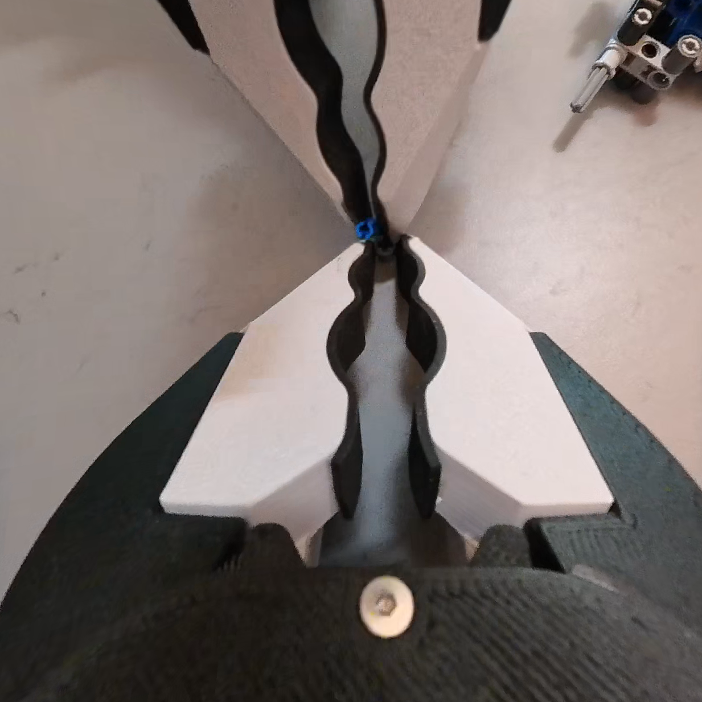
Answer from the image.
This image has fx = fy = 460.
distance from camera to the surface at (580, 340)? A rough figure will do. 13 cm
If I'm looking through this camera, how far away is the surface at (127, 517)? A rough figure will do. 7 cm
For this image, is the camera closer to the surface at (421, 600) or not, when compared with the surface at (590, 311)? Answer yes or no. yes
